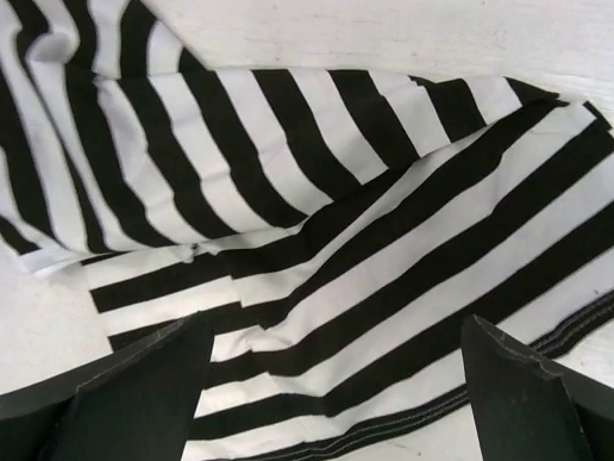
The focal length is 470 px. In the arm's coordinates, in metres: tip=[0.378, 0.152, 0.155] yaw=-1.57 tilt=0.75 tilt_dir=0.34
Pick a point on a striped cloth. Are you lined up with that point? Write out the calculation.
Striped cloth: at (339, 213)
Spot straight below the gripper: (412, 261)
Gap right in the picture ≈ -0.045 m
Gap up in the picture ≈ 0.027 m
Picture right, in the arm's axes = (cos(yaw), sin(yaw)) = (cos(-1.57), sin(-1.57)) = (0.001, -1.000)
Picture up, in the arm's axes = (-sin(yaw), cos(yaw)) = (1.000, 0.001)
Move = gap right × picture right + gap up × picture up = -0.045 × (0.001, -1.000) + 0.027 × (1.000, 0.001) = (0.027, 0.045) m
Goal = tip + move = (0.378, 0.152) + (0.027, 0.045) = (0.405, 0.197) m
Distance to move = √(0.027² + 0.045²) = 0.052 m
Lined up (within 0.02 m)? 0.052 ≥ 0.02, so no
